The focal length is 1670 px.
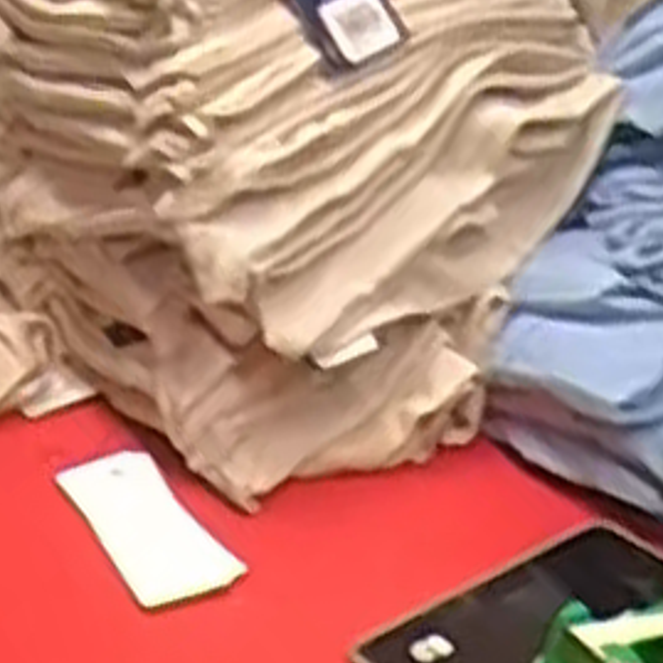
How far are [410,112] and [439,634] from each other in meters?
0.280

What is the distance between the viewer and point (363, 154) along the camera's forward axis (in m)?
0.865

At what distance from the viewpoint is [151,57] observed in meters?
0.847

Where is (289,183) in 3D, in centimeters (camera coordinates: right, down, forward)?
(-2.1, -7.2, 83.6)

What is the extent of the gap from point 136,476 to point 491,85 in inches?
10.83

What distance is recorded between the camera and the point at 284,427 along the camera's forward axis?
0.865m

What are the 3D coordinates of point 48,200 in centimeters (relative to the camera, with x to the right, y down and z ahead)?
(-16.2, -7.5, 95.5)

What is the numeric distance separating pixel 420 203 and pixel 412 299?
4.9 centimetres

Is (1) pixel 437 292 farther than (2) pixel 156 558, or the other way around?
(1) pixel 437 292

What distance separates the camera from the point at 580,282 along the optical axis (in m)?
0.877

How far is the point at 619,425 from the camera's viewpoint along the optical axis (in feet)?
2.687

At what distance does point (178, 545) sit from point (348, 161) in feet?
0.696

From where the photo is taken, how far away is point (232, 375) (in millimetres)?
860

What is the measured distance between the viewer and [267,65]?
0.854 m

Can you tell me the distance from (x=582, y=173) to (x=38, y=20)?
0.308 metres

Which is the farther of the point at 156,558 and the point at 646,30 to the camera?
the point at 646,30

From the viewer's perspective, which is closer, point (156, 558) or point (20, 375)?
point (156, 558)

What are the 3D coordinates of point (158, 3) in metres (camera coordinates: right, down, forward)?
(-0.086, -0.162, 0.841)

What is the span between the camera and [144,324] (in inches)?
35.28

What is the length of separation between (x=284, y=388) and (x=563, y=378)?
0.141 metres

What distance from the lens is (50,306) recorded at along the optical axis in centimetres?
96.7
